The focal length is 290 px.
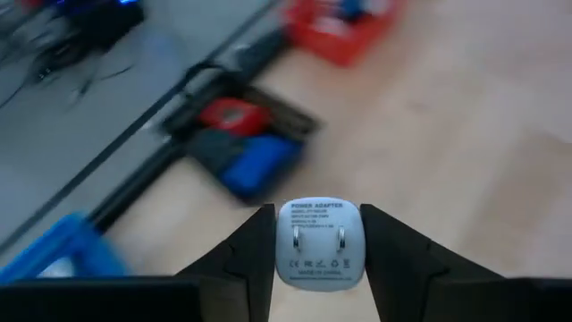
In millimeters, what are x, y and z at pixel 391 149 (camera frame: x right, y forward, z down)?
(109, 307, -15)

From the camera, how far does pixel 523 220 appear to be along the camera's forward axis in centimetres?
25.0

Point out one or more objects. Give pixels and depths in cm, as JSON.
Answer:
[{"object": "white power adapter", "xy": [319, 243], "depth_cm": 8.9}]

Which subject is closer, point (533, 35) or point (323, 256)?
point (323, 256)

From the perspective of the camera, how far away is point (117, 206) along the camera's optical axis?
0.33m

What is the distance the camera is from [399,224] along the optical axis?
8.6cm

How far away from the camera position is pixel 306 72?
0.38 metres

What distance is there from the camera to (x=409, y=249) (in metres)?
0.07

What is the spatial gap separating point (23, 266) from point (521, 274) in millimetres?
441

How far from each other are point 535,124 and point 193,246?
36.8cm

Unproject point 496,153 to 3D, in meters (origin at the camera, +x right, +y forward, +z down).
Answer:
(0.205, 0.283, -0.011)

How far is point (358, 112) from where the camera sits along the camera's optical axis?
33.8 centimetres

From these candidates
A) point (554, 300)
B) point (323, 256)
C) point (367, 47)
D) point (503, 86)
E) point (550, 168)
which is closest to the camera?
point (554, 300)

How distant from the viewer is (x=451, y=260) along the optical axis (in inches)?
2.52

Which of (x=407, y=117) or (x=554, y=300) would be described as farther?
(x=407, y=117)

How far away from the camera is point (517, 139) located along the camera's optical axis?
286mm

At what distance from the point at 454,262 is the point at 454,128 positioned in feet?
0.93

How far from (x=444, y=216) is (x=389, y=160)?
75mm
